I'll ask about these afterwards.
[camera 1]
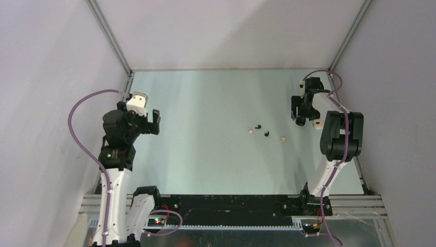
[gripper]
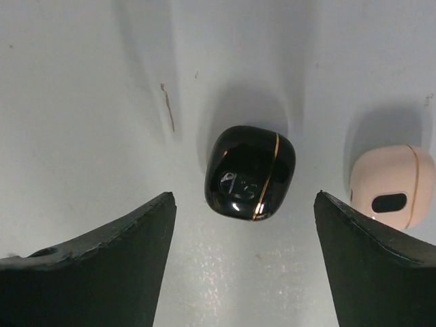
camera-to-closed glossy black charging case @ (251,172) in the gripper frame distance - 5.8 inches
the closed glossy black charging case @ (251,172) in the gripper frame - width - 1.7 inches
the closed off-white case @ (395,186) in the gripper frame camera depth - 6.1 inches
